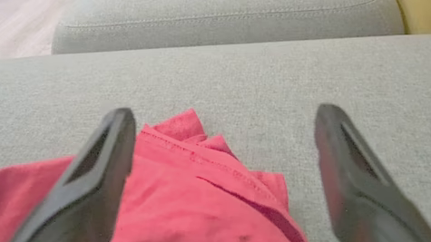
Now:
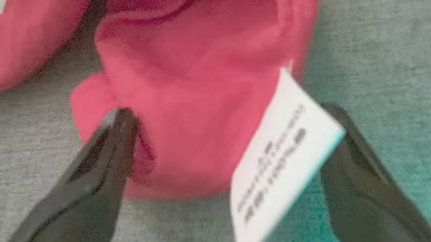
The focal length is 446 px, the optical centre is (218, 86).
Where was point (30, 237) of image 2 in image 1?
on the gripper
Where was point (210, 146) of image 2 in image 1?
out of view
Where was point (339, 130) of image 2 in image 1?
out of view
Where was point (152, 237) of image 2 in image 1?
out of view
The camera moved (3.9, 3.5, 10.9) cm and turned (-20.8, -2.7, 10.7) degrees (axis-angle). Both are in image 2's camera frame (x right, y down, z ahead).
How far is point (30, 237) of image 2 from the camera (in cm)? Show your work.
In image 1: it moves with the camera, so can't triangulate
Estimated depth ≈ 7.3 cm
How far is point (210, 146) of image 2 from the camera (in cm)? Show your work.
In image 1: out of view, so can't triangulate
Estimated depth ≈ 10.2 cm
